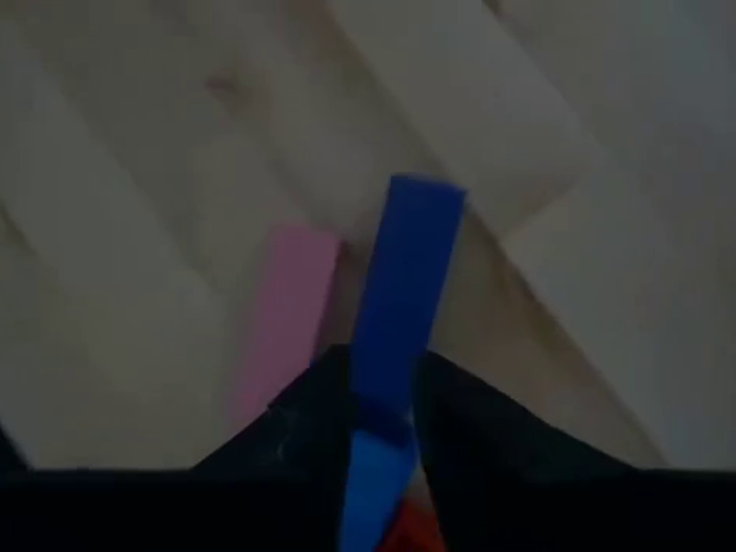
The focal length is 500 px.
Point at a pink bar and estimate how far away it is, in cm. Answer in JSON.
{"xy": [301, 255], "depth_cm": 16.5}
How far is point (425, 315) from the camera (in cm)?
15.7
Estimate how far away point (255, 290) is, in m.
0.182
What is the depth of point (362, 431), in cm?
14.8
